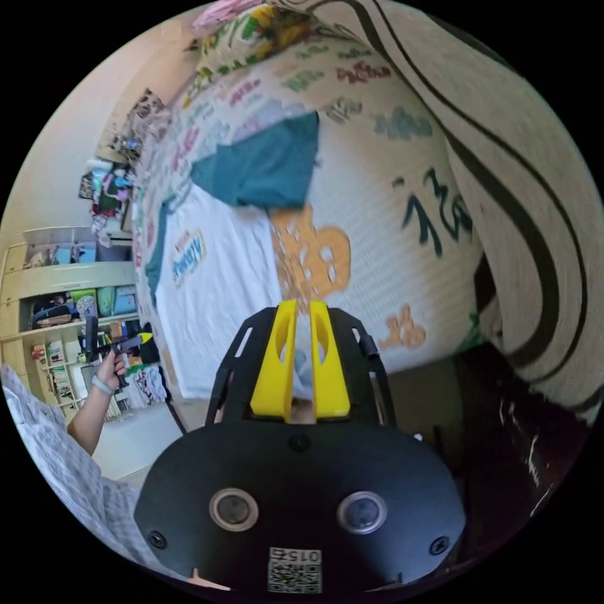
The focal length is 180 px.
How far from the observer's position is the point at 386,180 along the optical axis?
15.7 cm

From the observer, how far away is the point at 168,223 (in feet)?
1.31

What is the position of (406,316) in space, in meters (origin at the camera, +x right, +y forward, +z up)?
(0.109, 0.170, -0.009)

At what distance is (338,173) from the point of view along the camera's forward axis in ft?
0.59

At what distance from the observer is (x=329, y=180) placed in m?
0.19

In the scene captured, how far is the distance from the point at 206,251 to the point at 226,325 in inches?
6.04

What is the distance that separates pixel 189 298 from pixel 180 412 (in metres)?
2.81

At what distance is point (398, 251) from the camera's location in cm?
16.5

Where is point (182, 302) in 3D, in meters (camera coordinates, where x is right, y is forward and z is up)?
(-0.307, 0.389, 0.012)

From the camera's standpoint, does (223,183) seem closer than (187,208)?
Yes

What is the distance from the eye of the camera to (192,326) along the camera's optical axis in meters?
0.38

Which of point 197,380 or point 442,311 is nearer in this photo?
point 442,311

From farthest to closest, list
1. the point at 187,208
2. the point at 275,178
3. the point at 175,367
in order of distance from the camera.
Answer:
1. the point at 175,367
2. the point at 187,208
3. the point at 275,178

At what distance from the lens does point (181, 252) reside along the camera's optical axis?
364 millimetres

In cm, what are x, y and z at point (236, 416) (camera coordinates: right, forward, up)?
(-2.5, 5.6, -4.0)

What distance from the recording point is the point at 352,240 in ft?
0.61

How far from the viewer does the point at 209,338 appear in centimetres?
34.5

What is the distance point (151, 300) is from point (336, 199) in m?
0.75

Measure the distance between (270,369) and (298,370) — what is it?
17.8 centimetres

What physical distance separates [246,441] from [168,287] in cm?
55.5

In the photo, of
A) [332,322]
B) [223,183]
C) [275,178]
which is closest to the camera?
[332,322]

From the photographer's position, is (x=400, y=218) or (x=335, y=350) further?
(x=400, y=218)

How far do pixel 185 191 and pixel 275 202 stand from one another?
1.140ft
